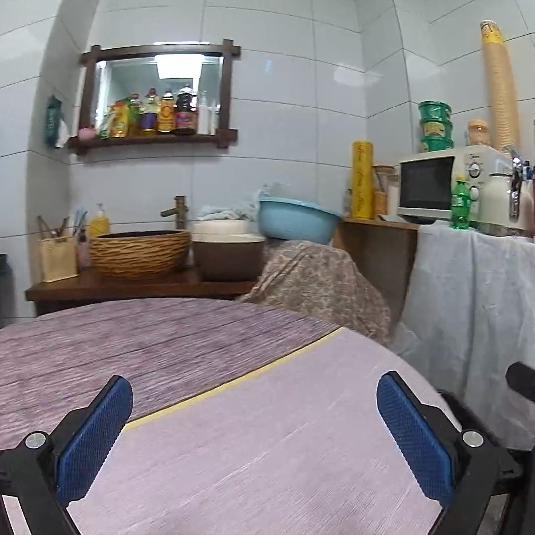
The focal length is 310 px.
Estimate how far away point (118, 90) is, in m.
1.092
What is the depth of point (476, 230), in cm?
65.2
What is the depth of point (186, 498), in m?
0.198
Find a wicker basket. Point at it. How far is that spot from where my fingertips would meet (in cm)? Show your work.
Where the fingertips would meet: pixel (254, 368), depth ~ 13.1 cm
Wicker basket: pixel (136, 255), depth ~ 89.5 cm
Ahead = object depth - fingertip depth = 89.5 - 13.1 = 76.4 cm
Right of the fingertips ~ -36.7 cm
Down from the fingertips ~ -13.8 cm
Straight-line distance = sqrt(ahead**2 + right**2 + down**2) = sqrt(76.4**2 + (-36.7)**2 + (-13.8)**2) = 85.9 cm
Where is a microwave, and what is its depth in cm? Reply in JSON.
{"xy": [426, 174], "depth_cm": 90.0}
